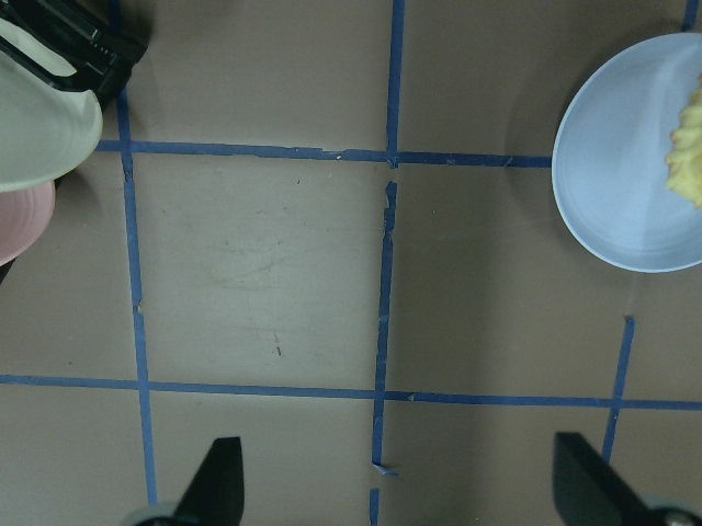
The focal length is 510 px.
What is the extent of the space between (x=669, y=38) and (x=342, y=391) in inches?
16.85

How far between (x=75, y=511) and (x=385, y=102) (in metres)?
0.559

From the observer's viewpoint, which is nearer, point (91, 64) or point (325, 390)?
point (91, 64)

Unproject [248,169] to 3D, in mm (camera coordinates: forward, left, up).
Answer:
(467, 99, 85)

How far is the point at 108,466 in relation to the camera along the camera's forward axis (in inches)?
21.83

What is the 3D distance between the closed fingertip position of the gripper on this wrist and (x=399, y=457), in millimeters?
414

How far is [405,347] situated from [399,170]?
0.177 metres

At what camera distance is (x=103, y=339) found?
51.5 cm

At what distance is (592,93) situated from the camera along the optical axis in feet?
1.403

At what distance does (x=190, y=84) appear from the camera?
44.8 cm

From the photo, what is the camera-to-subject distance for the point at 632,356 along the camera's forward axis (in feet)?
1.665

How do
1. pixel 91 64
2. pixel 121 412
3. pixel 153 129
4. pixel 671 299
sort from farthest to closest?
pixel 121 412
pixel 671 299
pixel 153 129
pixel 91 64

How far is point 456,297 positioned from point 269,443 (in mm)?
253

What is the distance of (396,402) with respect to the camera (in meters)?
0.527

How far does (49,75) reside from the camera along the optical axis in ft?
1.278

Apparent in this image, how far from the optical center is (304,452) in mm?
545

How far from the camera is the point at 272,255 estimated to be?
488mm

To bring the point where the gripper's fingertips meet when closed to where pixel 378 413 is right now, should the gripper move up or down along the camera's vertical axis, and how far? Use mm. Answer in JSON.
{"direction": "down", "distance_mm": 100}

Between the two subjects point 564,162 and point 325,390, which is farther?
point 325,390

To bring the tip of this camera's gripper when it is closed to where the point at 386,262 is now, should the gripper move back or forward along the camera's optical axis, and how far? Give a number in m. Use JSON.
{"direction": "forward", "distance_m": 0.327}

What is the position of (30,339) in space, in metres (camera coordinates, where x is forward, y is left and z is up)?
(0.516, 0.332, -0.079)

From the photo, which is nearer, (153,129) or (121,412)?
(153,129)

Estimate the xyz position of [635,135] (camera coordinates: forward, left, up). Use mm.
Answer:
(446, -246, 112)

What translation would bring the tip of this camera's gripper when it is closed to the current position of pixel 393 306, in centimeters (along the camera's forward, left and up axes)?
(33.9, -2.5, 1.5)

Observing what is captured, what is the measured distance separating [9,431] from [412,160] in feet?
1.688

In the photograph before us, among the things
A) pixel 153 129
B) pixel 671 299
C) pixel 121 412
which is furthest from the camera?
pixel 121 412

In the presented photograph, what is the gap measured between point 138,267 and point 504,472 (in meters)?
0.435
